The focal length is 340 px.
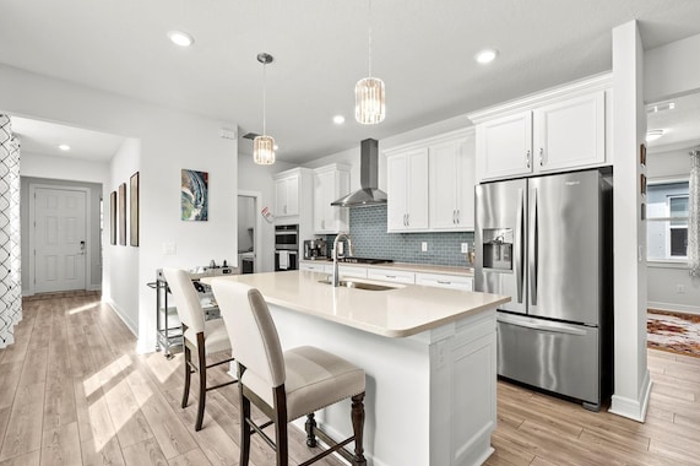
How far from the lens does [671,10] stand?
2.31m

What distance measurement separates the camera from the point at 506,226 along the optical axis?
2903mm

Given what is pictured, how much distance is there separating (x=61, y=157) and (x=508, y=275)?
7.60m

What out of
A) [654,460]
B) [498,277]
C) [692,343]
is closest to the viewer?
[654,460]

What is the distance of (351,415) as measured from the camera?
1.72 meters

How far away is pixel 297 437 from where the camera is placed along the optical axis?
80.6 inches

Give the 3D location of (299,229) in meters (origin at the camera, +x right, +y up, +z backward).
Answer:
(-0.84, 0.05, -5.64)

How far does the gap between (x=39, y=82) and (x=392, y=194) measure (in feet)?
12.4

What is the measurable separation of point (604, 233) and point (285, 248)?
4.43 m

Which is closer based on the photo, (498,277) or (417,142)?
(498,277)

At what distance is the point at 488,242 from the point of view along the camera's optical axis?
3052 mm

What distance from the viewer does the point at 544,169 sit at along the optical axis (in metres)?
2.87

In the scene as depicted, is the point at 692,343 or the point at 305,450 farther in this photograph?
the point at 692,343

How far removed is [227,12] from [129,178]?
312cm

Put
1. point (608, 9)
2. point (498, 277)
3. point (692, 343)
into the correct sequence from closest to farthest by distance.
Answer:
1. point (608, 9)
2. point (498, 277)
3. point (692, 343)

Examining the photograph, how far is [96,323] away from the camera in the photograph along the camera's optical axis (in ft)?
15.2

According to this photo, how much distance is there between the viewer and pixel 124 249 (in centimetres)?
470

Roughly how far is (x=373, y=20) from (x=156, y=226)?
2.98m

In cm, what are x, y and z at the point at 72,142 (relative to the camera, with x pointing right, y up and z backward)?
(-434, 141, -521)

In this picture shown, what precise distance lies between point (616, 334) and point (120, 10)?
399cm

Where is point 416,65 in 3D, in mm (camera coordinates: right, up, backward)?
(555, 1416, -2970)

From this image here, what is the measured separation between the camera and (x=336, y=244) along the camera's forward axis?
7.54ft

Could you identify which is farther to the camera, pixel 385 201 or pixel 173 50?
pixel 385 201
